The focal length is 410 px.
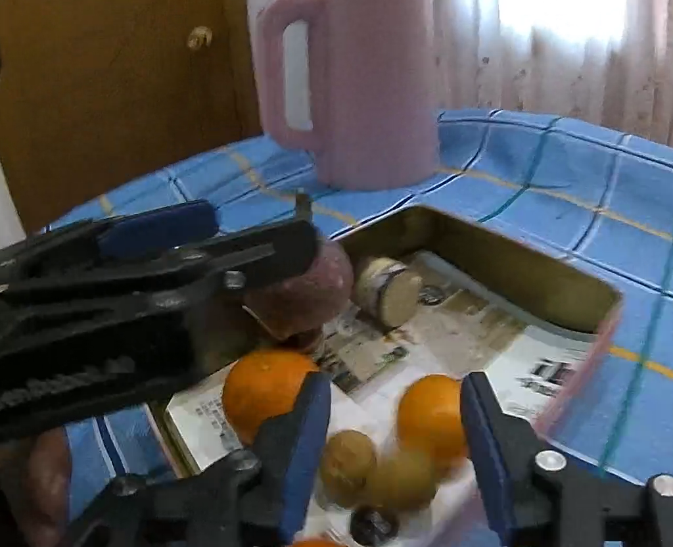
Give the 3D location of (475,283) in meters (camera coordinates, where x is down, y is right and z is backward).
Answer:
(0.006, 0.088, -0.245)

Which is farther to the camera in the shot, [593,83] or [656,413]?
[593,83]

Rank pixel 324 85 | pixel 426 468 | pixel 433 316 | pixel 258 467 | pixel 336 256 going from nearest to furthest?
pixel 258 467
pixel 426 468
pixel 336 256
pixel 433 316
pixel 324 85

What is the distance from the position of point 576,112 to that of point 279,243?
126.1cm

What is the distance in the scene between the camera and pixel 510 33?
886 mm

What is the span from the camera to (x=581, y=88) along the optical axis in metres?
0.966

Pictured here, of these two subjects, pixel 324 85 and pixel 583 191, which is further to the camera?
pixel 324 85

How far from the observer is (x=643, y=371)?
167 mm

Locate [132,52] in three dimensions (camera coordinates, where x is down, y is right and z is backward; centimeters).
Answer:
(-55.0, -53.8, -82.0)

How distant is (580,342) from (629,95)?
128.8 cm

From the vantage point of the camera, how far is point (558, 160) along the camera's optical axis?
0.346 m

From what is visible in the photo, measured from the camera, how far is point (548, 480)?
0.211ft

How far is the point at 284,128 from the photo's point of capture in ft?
1.240

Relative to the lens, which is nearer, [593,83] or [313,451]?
[313,451]

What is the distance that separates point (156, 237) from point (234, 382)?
0.230ft

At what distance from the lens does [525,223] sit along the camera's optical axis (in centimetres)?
31.1

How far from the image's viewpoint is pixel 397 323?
22.7cm

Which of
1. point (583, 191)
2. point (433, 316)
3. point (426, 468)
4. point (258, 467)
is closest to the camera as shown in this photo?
point (258, 467)

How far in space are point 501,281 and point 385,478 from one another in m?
0.143

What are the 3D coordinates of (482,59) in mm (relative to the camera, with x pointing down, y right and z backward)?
(-562, 361, -896)

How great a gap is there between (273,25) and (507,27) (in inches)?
34.23

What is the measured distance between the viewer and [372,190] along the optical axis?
0.402 m

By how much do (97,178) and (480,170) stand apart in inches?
38.00
